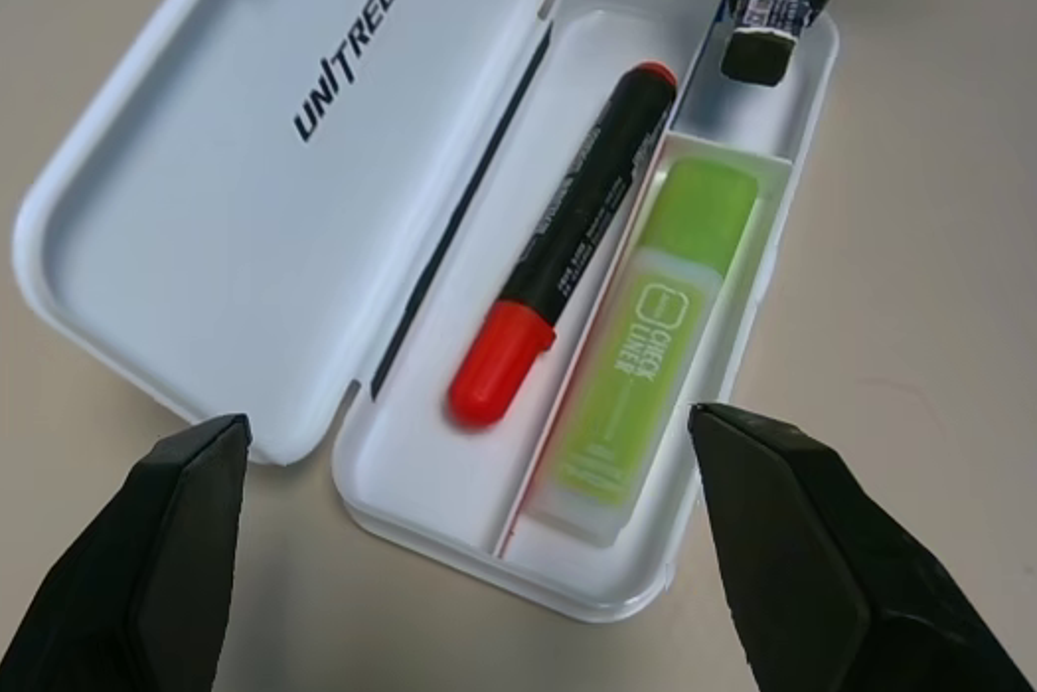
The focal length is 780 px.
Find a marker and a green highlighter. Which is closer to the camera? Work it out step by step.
Marker: pixel (617, 149), depth ≈ 22.2 cm
Green highlighter: pixel (635, 366), depth ≈ 19.7 cm
Compare the depths: 19.7 < 22.2
Answer: green highlighter
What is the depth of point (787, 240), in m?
0.22
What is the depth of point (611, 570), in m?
0.18
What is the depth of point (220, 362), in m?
0.17
